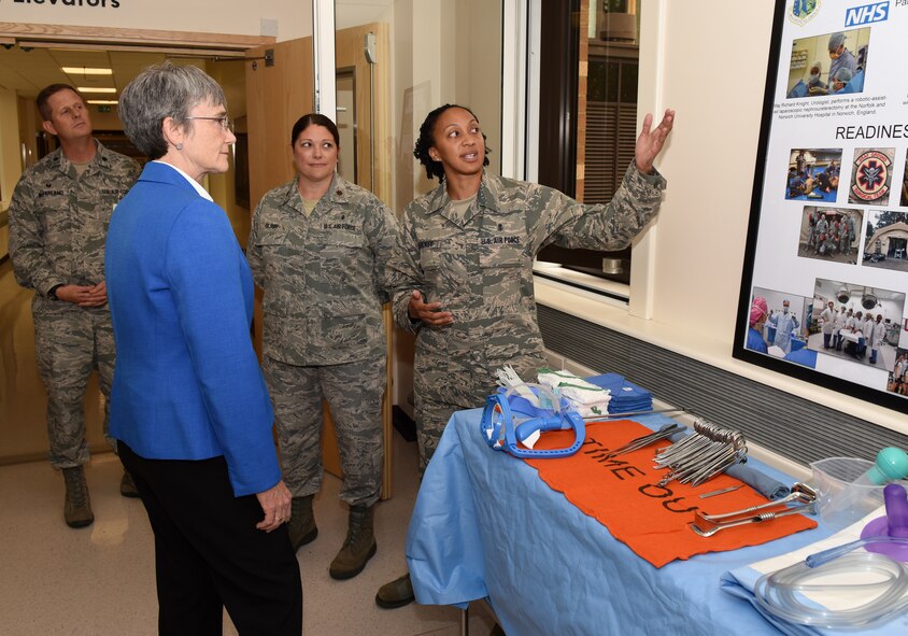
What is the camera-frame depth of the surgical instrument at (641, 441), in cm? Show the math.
Opposite edges: (609, 456), (683, 425)
True span across the view ≈ 17.9 cm
Span in the image = √((683 − 609)² + (456 − 425)²) = 80 px
Focal length ≈ 710 px
Depth = focal length × true span / span in the image = 710 × 17.9 / 80 = 158.9 cm
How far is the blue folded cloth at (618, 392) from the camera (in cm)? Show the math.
Opposite edges: (584, 379), (652, 409)
True span across the view ≈ 19.2 cm
Span in the image = √((652 − 584)² + (409 − 379)²) = 74 px
Depth = focal length × true span / span in the image = 710 × 19.2 / 74 = 184.2 cm
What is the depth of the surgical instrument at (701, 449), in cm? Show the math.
Opposite edges: (657, 486), (745, 439)
True span across the view ≈ 20.3 cm
Span in the image = √((745 − 657)² + (486 − 439)²) = 100 px
Depth = focal length × true span / span in the image = 710 × 20.3 / 100 = 144.1 cm
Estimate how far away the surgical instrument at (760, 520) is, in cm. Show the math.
Opposite edges: (691, 528), (810, 510)
True span across the view ≈ 20.5 cm
Span in the image = √((810 − 691)² + (528 − 510)²) = 120 px
Depth = focal length × true span / span in the image = 710 × 20.5 / 120 = 121.3 cm
